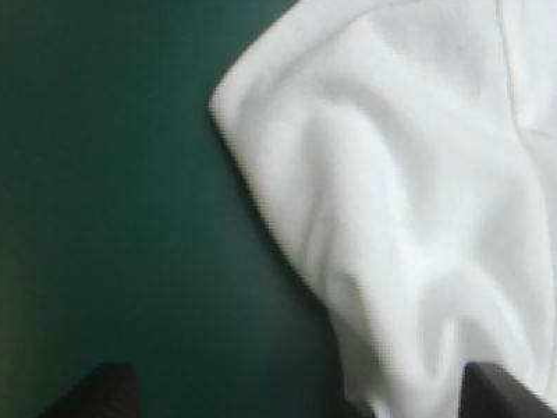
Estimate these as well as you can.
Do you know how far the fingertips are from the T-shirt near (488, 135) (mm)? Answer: Something like 109 millimetres.
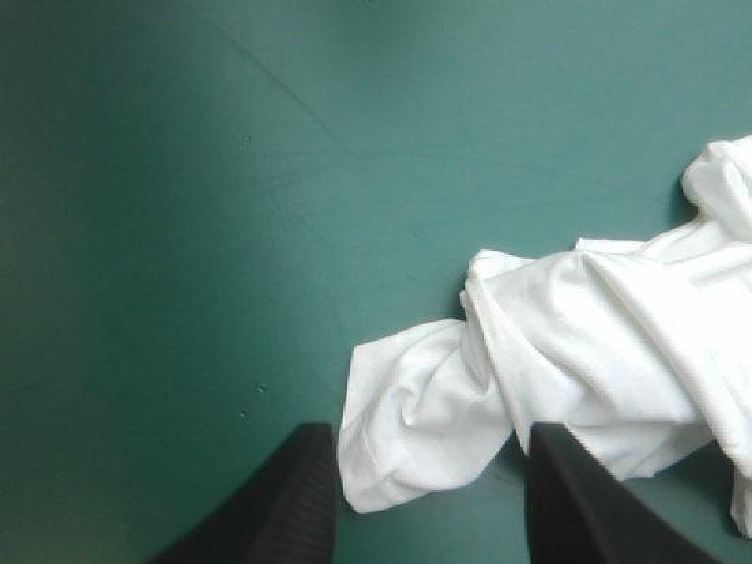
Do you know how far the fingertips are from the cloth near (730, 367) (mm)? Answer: Something like 197 millimetres.
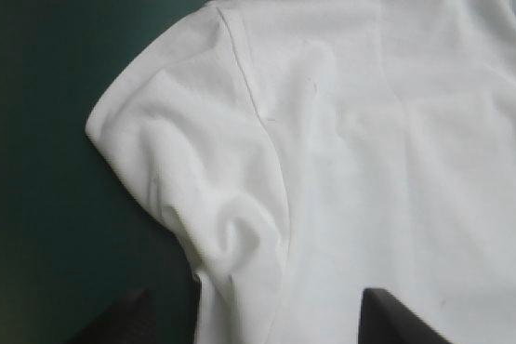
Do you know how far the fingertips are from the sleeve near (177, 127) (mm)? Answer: Something like 136 millimetres.
